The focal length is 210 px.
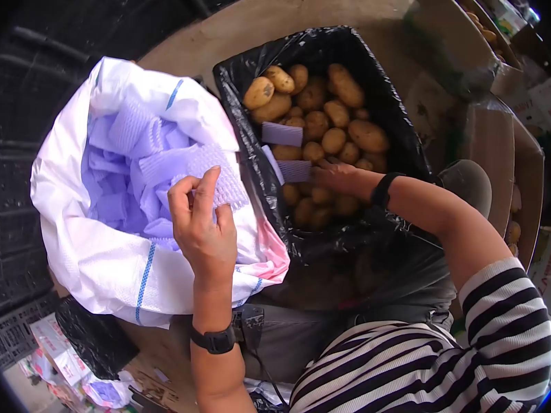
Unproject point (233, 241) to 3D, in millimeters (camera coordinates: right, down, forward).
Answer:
(-46, 38, 227)

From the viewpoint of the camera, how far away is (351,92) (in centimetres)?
44.4

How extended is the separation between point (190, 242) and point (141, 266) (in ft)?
0.403

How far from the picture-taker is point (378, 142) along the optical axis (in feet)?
1.376

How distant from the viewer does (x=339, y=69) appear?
1.428 feet

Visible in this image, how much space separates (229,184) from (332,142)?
34.7cm

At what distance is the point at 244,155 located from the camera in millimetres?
394

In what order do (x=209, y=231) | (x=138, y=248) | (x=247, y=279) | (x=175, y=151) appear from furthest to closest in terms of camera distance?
1. (x=247, y=279)
2. (x=175, y=151)
3. (x=138, y=248)
4. (x=209, y=231)

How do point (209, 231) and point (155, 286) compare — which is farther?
point (155, 286)

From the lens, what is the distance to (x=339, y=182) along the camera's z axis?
1.372 feet

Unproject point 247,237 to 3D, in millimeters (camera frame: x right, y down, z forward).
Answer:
(-54, 59, 397)

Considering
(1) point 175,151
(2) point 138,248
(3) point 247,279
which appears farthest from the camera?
(3) point 247,279

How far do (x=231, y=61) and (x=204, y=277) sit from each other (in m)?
0.440

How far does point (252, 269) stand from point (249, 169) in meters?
0.185

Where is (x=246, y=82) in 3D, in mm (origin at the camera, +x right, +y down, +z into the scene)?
(-63, -271, 400)

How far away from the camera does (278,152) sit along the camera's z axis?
514 mm

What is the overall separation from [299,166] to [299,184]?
4.8 cm

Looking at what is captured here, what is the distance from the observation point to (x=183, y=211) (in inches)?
7.65

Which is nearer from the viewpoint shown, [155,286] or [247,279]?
[155,286]

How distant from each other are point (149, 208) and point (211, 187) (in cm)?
20.8

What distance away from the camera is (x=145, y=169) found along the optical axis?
27.8 centimetres

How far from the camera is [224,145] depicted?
14.11 inches
